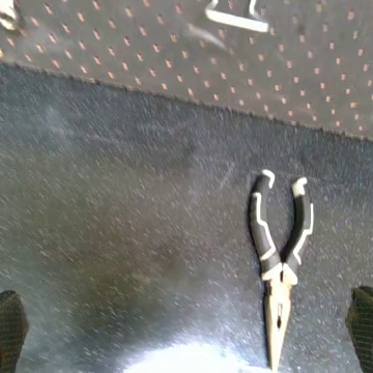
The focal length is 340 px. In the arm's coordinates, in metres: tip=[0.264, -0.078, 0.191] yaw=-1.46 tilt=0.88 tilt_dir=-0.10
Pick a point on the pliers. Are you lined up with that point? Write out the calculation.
Pliers: pixel (274, 276)
Where the gripper would land if lowered straight down: (134, 316)
Offset right in the picture ≈ 0.118 m
Offset up in the picture ≈ 0.037 m
Picture right, in the arm's axes = (cos(yaw), sin(yaw)) = (cos(-1.46), sin(-1.46)) = (0.111, -0.994)
Picture up, in the arm's axes = (-sin(yaw), cos(yaw)) = (0.994, 0.111)
Move = offset right · picture right + offset up · picture up = 0.118 · (0.111, -0.994) + 0.037 · (0.994, 0.111) = (0.050, -0.113) m
Target = tip + move = (0.264, -0.078) + (0.050, -0.113) = (0.314, -0.191) m
Distance to move = √(0.050² + (-0.113)²) = 0.124 m
Lined up (within 0.02 m)? 0.124 ≥ 0.02, so no
